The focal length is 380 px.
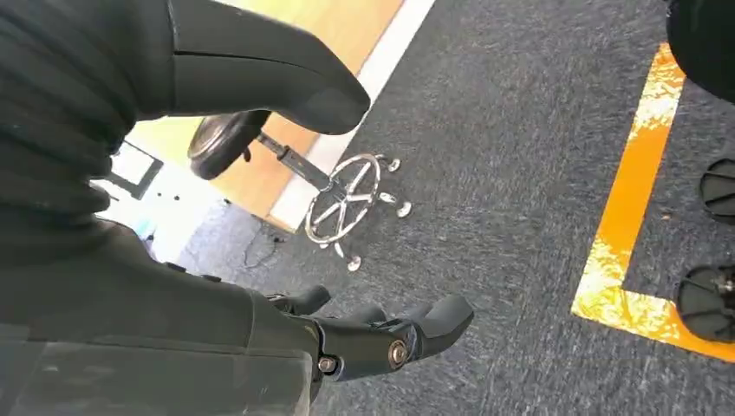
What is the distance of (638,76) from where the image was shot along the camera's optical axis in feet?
2.298

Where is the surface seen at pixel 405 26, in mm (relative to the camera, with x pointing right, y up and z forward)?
(147, 725, 1470)

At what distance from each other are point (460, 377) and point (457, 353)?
0.140ft

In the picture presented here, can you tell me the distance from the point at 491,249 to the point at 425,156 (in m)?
0.375

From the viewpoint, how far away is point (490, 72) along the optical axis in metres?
1.013

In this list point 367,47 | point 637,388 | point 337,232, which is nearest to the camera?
point 637,388

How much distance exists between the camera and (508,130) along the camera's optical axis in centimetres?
86.7

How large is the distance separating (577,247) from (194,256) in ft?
6.717

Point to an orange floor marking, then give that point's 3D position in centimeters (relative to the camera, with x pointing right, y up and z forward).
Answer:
(633, 209), at (42.7, 0.2, 59.8)

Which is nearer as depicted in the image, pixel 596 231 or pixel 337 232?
pixel 596 231

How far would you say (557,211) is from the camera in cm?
68.8

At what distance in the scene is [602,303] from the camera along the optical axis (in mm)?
566

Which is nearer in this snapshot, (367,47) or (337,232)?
(337,232)

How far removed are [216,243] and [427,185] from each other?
142.8 centimetres

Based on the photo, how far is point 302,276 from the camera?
3.867 ft

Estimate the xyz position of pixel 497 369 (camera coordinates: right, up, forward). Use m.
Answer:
(0.218, -0.268, 0.628)

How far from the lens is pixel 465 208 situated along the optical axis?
84.8cm

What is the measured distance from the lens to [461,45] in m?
1.170
